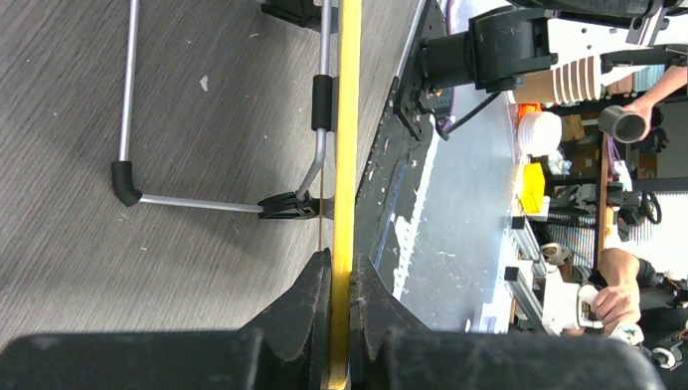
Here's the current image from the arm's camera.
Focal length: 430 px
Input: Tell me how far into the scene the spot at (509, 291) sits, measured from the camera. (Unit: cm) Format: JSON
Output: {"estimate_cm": 88.1}
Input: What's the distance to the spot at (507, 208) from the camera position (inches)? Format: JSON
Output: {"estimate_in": 34.5}
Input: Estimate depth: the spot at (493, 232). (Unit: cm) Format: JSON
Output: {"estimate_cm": 79.8}
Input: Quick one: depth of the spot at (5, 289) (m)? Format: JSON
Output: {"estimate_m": 0.196}
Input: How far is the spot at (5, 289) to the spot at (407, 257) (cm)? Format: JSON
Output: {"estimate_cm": 39.4}
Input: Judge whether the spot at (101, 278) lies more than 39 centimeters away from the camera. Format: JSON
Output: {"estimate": false}
